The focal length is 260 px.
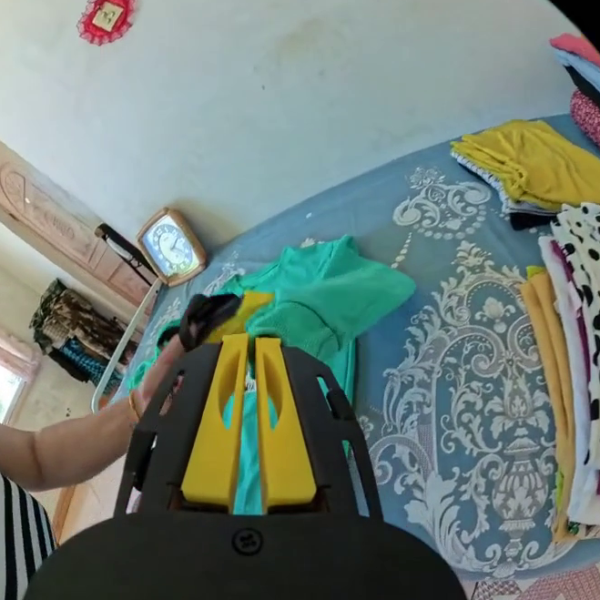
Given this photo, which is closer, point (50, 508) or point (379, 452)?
point (379, 452)

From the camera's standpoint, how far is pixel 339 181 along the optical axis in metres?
0.97

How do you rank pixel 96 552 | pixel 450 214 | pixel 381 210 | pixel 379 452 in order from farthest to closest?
pixel 381 210, pixel 450 214, pixel 379 452, pixel 96 552

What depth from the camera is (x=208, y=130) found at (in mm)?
868

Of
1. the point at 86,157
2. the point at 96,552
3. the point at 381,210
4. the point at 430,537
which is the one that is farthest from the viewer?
the point at 86,157

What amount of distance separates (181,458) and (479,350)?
1.350 ft

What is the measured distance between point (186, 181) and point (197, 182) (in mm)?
57

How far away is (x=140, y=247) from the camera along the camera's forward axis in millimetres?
1292

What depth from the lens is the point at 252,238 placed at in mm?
1107

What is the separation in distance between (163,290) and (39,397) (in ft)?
8.56

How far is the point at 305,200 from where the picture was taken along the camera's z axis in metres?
1.03

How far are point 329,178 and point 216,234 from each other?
2.081 ft

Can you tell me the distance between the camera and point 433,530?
202 millimetres

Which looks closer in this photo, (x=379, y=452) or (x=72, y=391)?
(x=379, y=452)

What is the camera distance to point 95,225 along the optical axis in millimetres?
1384

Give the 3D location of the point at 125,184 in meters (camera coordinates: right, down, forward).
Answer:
(-0.866, -0.649, 1.072)

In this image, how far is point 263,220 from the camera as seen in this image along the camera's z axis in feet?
3.82

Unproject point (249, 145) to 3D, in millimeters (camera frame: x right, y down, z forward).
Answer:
(-171, -612, 906)

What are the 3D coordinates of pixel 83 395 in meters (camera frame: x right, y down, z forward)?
(-2.755, 1.141, 2.312)

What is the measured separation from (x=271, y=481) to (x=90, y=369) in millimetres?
3022

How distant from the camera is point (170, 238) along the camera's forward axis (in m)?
1.23

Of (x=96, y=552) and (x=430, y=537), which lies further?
(x=430, y=537)

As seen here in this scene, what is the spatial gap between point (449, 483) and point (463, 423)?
0.258 ft
